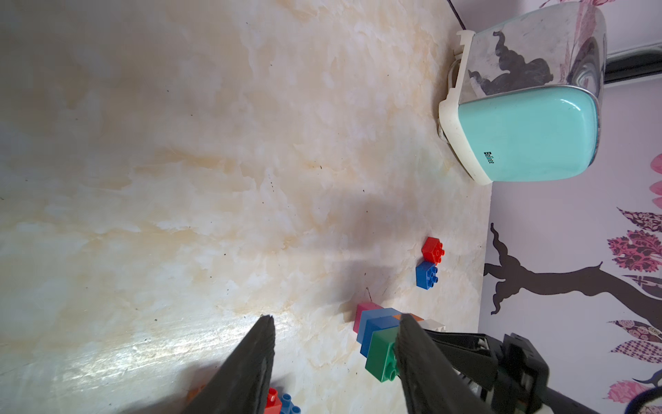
Operator: Does point <600, 173> sit beyond the 110 cm mark from the camera? Write 1 for yes and 0 for no.
Robot: 0
Operator: Does point <447, 122> sit beyond the 80 cm mark from the camera? Write 1 for yes and 0 for no.
Robot: 0
Operator: Does point <515, 228> sit beyond the 100 cm mark from the camera? Write 1 for yes and 0 for no.
Robot: 0
Operator: Does point <208, 205> sit beyond the 20 cm mark from the camera? Write 1 for yes and 0 for no.
Robot: 0
Operator: Does point <410, 248> sit beyond the 74 cm mark from the camera? Write 1 for yes and 0 for no.
Robot: 0
